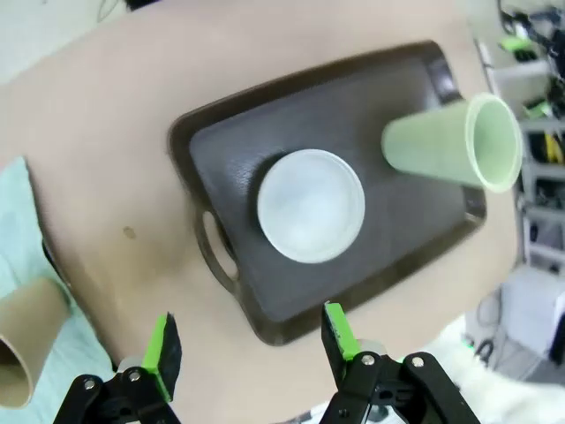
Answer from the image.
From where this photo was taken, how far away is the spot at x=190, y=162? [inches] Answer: 13.1
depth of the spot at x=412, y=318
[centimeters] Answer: 45.6
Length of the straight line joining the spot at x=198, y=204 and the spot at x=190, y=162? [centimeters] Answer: 4.7
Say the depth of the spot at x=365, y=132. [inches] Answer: 15.0
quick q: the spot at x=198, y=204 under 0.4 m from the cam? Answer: Yes
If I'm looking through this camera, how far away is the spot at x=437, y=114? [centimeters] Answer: 28.3
